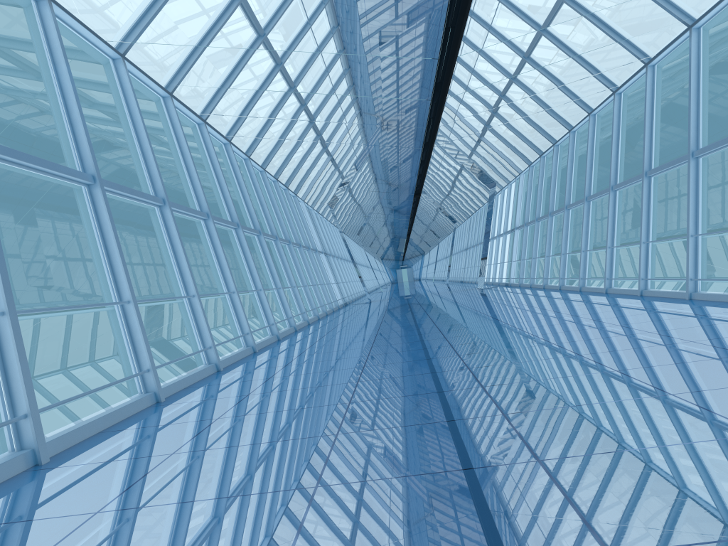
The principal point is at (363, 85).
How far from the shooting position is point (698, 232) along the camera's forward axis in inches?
379

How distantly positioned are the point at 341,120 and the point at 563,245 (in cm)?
922

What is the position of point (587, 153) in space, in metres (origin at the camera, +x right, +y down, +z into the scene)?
(5.98, 1.83, 16.11)

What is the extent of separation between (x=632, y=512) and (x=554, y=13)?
625 cm

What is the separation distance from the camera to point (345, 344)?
8996 millimetres

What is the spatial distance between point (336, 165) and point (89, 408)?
22.8 meters

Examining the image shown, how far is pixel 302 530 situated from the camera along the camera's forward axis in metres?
2.25

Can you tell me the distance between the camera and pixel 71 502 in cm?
294

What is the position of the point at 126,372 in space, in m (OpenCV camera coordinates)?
(-11.02, 13.32, 27.89)

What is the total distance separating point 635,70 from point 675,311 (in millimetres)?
6171

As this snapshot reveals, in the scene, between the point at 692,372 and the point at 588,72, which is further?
the point at 588,72

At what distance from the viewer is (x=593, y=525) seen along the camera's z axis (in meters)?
1.99

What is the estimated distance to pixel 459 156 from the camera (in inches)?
638

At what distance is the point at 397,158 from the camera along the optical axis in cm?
1513

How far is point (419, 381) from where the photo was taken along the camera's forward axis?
5.10 metres

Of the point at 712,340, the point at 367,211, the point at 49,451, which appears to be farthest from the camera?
the point at 367,211

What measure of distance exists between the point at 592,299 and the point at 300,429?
9507 mm

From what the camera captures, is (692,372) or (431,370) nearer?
(692,372)

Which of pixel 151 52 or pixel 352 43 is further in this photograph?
pixel 151 52

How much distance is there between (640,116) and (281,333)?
27856mm

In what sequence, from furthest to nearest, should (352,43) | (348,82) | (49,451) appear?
(348,82) → (352,43) → (49,451)

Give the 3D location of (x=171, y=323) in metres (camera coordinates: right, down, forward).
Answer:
(-8.06, 9.97, 25.24)

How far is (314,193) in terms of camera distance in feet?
76.3
